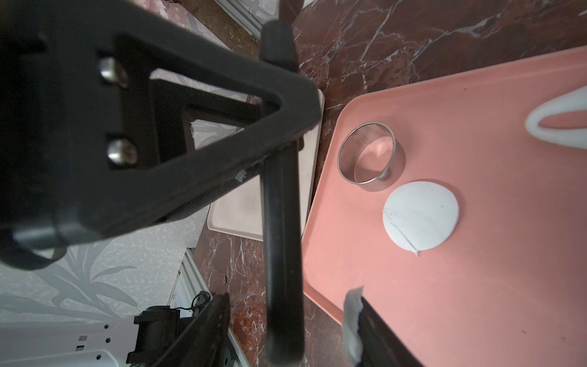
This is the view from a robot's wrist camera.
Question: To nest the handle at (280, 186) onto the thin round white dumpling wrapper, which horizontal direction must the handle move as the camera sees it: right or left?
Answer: right

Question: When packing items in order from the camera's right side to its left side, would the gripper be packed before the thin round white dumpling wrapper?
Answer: no

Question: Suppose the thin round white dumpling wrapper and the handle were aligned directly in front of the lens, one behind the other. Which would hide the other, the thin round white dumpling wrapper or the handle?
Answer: the handle

